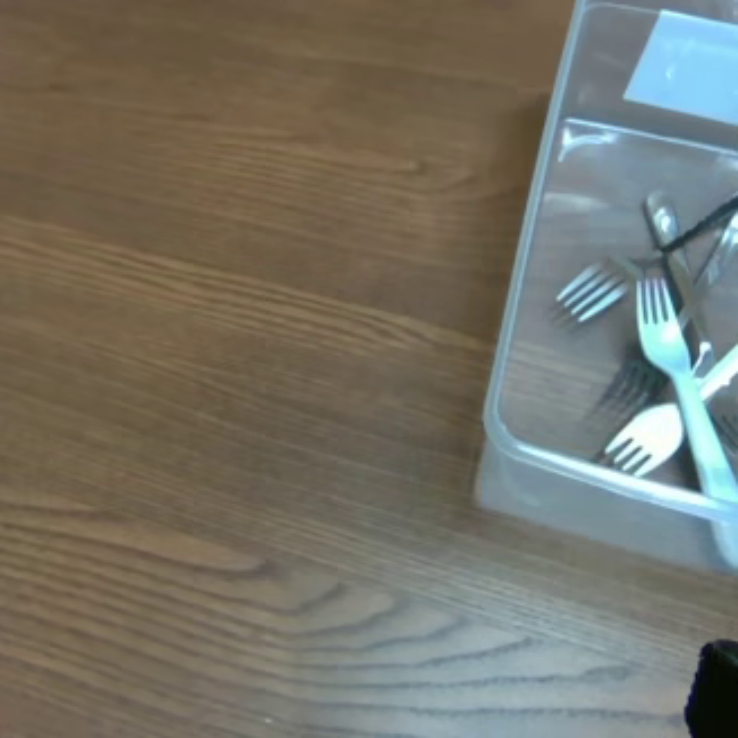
from the fingertips, is the pale plastic fork @ [660, 329] under 0.2m away
A. Yes
B. No
B.
